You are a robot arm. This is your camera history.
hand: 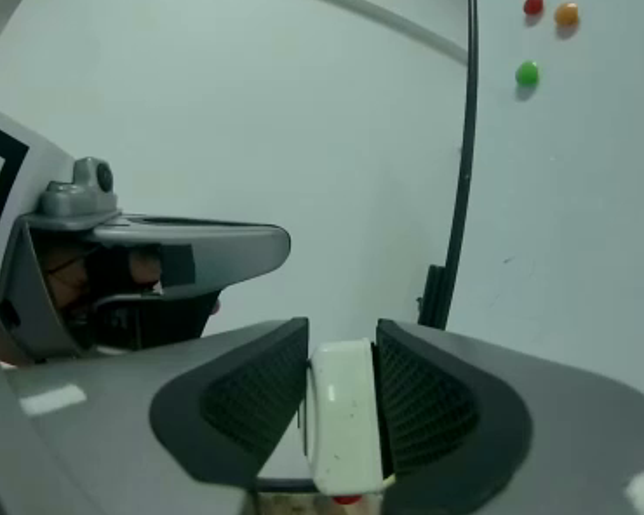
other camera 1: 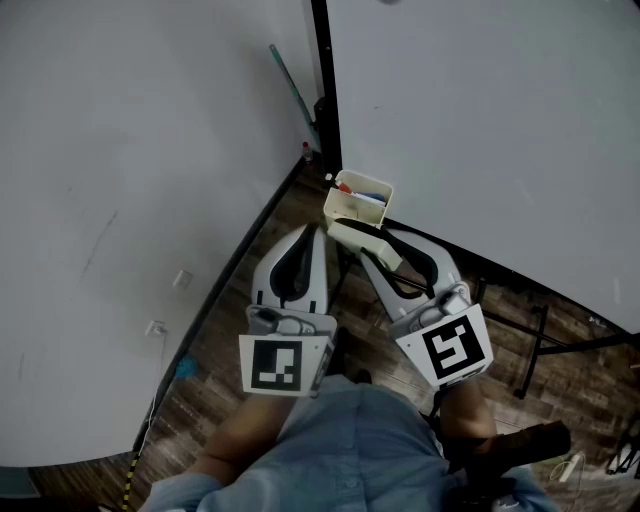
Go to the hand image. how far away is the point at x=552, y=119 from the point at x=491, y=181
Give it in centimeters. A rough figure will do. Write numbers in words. nine centimetres
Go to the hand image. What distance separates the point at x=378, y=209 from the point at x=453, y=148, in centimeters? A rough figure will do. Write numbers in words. forty-three centimetres
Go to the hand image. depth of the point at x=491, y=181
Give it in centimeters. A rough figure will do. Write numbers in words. twenty-four centimetres
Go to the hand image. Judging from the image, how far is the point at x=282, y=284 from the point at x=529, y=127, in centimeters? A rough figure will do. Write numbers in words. seventy-seven centimetres
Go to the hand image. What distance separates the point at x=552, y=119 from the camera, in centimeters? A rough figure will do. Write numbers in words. sixteen centimetres
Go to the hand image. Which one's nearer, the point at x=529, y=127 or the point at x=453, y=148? the point at x=529, y=127
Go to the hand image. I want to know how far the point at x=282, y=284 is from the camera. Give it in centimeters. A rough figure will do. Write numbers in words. eighty-six centimetres
